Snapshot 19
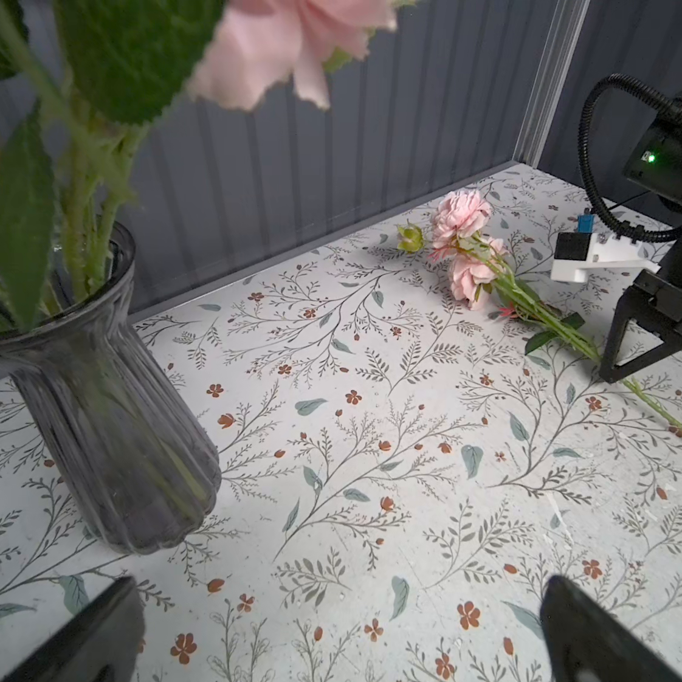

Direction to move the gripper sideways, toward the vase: left.
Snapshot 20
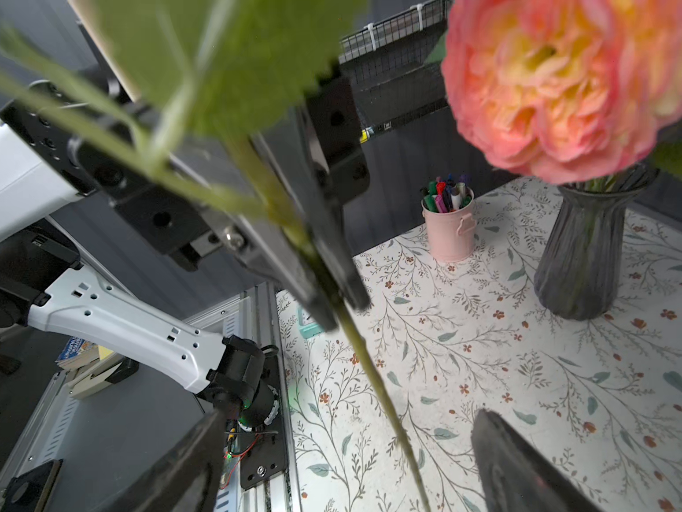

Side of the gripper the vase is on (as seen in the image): right
